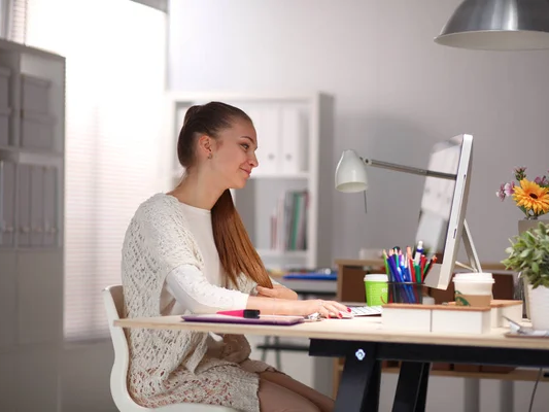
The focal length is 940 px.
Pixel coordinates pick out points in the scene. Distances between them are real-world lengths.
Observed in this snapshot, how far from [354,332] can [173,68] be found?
14.0 feet

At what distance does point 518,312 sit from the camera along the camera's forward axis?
7.42ft

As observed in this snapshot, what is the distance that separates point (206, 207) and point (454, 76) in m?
3.13

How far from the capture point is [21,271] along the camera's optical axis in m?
3.87

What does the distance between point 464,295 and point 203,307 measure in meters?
0.59

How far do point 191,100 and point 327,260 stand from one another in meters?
1.20

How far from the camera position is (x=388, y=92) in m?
5.45

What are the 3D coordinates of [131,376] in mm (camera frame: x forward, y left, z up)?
(2263, 346, -412)

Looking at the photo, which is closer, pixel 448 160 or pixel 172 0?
pixel 448 160

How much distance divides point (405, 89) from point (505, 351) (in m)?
3.72

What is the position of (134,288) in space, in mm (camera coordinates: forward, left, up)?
(2298, 344, -203)

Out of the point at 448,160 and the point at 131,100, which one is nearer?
the point at 448,160

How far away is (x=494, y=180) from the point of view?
17.2 ft

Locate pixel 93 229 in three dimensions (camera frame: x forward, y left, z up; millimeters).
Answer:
(4627, 896, -114)

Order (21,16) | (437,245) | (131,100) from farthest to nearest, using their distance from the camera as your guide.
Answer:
1. (131,100)
2. (21,16)
3. (437,245)

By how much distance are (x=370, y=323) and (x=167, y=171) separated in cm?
339

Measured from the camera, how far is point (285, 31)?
5.63 metres

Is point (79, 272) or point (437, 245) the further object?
point (79, 272)

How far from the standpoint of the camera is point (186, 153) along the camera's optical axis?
8.37 ft

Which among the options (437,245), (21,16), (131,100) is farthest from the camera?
(131,100)

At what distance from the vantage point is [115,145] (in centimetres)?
488

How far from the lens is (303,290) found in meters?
4.78

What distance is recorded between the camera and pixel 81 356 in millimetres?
4358
